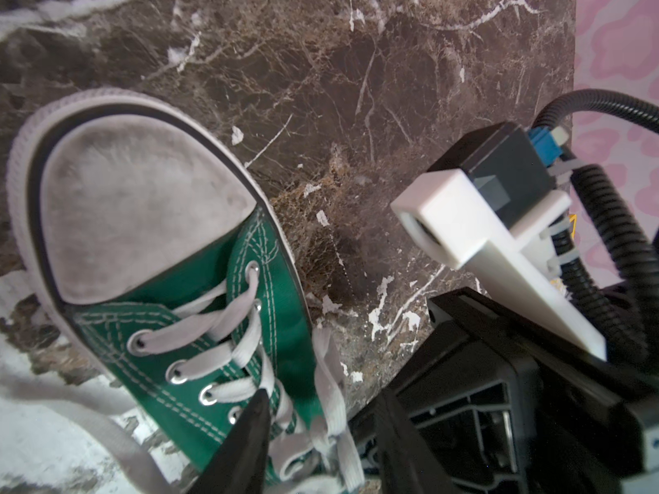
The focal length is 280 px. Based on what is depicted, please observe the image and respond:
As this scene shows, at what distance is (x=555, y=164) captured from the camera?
11.3 centimetres

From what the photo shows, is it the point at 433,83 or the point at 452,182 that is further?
the point at 433,83

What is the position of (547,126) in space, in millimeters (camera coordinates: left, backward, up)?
(-89, -117, 46)

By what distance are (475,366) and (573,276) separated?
0.190 ft

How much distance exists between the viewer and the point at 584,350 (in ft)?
0.355

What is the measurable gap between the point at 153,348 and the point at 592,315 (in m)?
0.174

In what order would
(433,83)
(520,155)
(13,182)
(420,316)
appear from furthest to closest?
(420,316), (433,83), (520,155), (13,182)

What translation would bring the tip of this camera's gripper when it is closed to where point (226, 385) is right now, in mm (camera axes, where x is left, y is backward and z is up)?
(38, -18, -2)

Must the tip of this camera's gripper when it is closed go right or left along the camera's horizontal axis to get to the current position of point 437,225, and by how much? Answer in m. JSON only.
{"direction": "right", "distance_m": 0.042}

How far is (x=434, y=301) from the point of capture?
6.60 inches

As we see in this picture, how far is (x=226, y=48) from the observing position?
0.441 ft

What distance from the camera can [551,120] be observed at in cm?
12.1

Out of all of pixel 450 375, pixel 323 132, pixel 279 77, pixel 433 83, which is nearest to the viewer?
pixel 450 375

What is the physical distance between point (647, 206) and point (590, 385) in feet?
1.830

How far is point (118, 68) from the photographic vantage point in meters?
0.111

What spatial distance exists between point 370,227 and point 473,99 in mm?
168

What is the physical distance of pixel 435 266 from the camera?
0.862 feet

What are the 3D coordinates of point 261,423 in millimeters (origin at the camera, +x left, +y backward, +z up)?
(20, -79, -48)

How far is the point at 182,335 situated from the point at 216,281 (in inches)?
0.88

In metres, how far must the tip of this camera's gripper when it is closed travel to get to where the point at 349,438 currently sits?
0.042

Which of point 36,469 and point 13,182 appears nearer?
point 13,182

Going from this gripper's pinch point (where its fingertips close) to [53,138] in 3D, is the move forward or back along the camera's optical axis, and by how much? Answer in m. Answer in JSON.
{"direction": "back", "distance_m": 0.018}

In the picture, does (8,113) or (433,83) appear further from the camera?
(433,83)

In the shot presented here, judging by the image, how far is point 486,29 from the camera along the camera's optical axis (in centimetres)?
26.4

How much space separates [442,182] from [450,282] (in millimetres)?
208

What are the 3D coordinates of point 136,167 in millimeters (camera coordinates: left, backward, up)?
(61, -86, 24)

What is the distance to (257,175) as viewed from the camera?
151 mm
